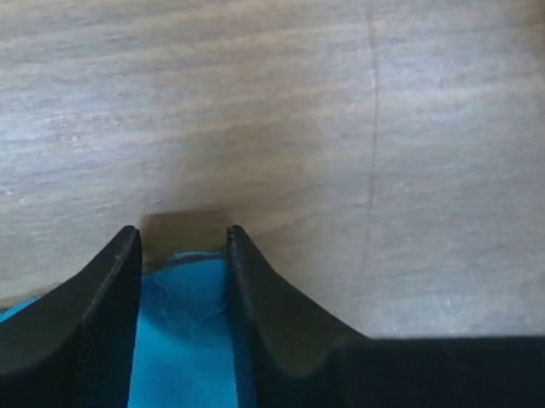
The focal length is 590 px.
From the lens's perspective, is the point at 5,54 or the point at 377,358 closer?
the point at 377,358

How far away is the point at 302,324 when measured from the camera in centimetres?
8.7

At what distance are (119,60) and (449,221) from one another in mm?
93

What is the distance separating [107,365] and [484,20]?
0.116 m

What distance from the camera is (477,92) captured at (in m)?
0.147

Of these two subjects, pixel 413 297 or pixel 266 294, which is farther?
pixel 413 297

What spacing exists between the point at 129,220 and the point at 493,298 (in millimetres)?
96

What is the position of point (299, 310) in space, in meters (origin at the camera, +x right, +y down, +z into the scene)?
(0.004, 0.016, 0.093)

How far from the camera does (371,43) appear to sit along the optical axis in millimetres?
144

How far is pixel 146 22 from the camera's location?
142 millimetres

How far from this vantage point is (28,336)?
79 mm

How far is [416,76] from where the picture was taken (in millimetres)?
146

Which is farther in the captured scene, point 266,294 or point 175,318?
point 175,318

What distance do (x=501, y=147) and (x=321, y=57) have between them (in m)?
0.050

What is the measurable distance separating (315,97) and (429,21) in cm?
3.3

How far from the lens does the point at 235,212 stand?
0.152 metres

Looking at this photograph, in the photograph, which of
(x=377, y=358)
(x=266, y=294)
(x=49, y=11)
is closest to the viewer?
(x=377, y=358)

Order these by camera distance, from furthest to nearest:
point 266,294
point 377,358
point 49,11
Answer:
point 49,11
point 266,294
point 377,358

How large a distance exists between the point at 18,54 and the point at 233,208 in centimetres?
6.9

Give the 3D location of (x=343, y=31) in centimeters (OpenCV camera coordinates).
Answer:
(1.7, -4.2, 14.4)

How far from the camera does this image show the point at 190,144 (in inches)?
5.83

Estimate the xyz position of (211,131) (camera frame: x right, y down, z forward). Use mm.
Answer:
(-16, -19, 148)

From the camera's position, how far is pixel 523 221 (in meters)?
0.154
